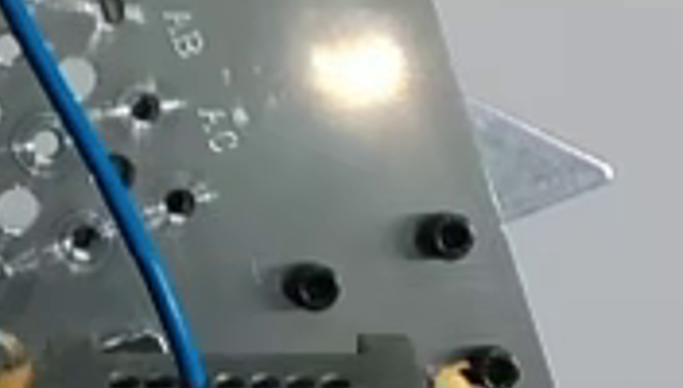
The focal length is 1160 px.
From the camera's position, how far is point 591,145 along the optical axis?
0.275m

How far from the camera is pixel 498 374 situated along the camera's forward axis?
244 millimetres

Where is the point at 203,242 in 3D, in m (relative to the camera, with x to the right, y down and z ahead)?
(-0.027, 0.009, 0.228)

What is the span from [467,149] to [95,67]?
0.077 m

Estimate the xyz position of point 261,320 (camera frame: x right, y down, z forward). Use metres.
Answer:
(-0.016, 0.025, 0.232)

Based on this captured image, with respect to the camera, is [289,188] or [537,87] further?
[537,87]

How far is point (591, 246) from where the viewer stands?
0.281 metres

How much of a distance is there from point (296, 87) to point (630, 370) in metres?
0.118

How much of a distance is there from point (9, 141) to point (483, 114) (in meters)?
0.101

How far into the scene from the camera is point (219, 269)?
229mm

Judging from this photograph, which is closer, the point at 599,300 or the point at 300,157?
the point at 300,157

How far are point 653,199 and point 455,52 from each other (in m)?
0.061

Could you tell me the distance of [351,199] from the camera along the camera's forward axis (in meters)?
0.236

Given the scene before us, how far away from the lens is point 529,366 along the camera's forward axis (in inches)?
9.72

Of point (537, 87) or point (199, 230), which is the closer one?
point (199, 230)

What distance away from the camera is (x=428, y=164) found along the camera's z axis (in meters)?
0.240

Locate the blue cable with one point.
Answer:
(32, 52)

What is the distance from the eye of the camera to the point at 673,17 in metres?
0.275
